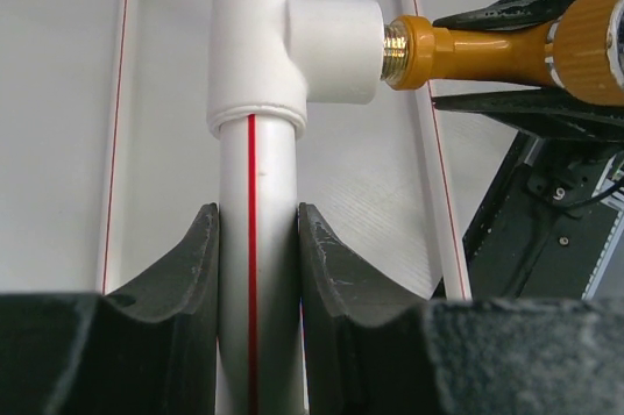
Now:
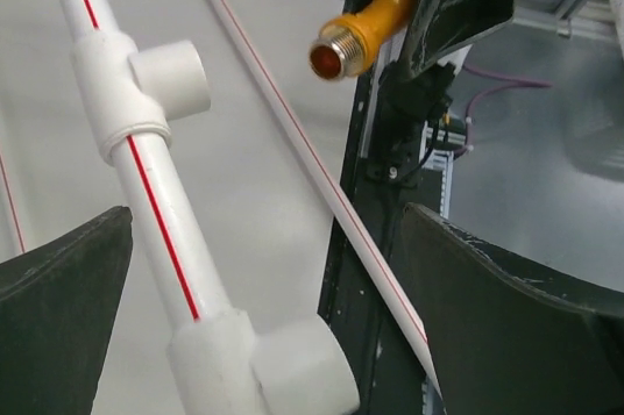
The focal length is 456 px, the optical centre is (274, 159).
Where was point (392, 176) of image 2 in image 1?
[557, 197]
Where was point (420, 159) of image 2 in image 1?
[599, 191]
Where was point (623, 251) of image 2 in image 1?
out of view
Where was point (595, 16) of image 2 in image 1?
out of view
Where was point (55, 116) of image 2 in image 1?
[201, 19]
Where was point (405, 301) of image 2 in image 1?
hidden
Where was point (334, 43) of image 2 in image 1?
moved
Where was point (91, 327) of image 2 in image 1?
on the gripper
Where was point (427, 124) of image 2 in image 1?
[616, 149]
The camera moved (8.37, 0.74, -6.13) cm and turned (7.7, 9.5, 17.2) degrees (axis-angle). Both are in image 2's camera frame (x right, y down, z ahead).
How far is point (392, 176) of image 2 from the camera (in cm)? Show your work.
In image 1: (557, 197)
Lens distortion: small
With the camera's turn undone = (557, 197) rotated by (-7.7, -9.5, -17.2) degrees = (471, 184)
Parallax in x = 471 − 392 = 79 px
Pixels from centre = 471 − 274 = 197 px
Depth = (focal length × move right − pixels from centre × move ahead) / parallax = (456 × 8.37 − 197 × (-6.13)) / 79 = (3816.72 − (-1207.61)) / 79 = 5024.33 / 79 = 63.6 cm
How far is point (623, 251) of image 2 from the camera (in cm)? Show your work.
In image 1: out of view, so can't triangulate
Estimated depth ≈ 61.1 cm
